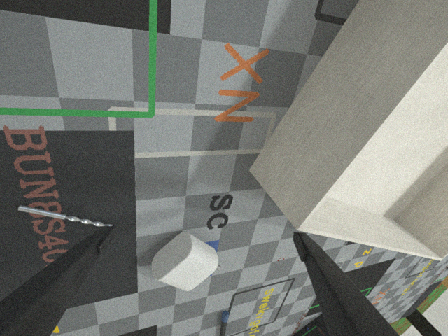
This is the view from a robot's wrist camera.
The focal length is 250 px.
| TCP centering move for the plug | 1.7 cm left; 4.0 cm down |
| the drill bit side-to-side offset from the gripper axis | 8.8 cm left |
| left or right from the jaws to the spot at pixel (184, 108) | left |
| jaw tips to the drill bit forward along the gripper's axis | 0.7 cm |
